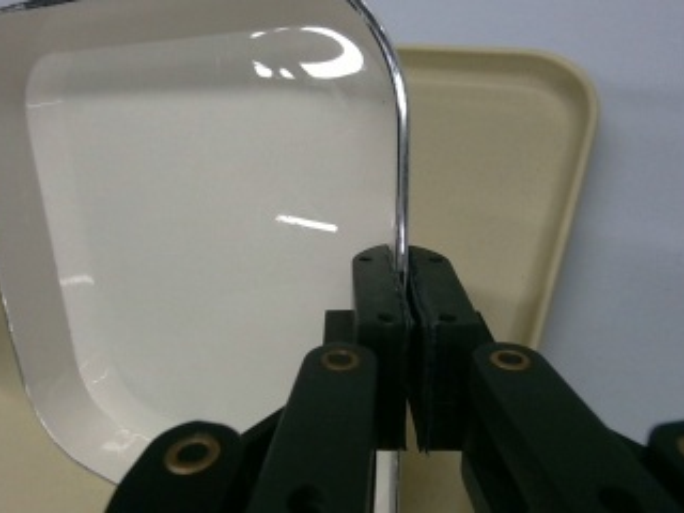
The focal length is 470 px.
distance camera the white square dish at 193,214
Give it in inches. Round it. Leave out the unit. 6
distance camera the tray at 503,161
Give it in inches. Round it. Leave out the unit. 7
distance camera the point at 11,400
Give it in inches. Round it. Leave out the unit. 9
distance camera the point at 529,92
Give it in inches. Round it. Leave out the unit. 7
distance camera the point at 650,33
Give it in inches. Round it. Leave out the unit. 7
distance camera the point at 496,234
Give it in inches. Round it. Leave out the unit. 7
